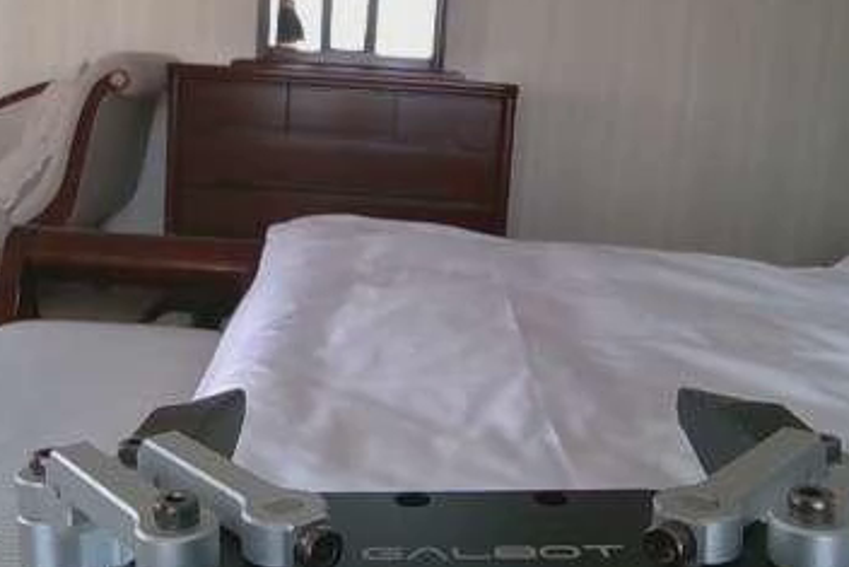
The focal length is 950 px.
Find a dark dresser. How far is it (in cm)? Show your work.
Position in the image: (271, 143)
Edges: (170, 150), (510, 150)
Size in pixels = 510 − 170 = 340 px
Physical size ≈ 111.8 cm
Depth = focal length × physical size / size in pixels = 950 × 111.8 / 340 = 312.4 cm
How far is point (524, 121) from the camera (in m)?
3.61
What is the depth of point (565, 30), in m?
3.57
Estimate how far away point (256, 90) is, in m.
3.09
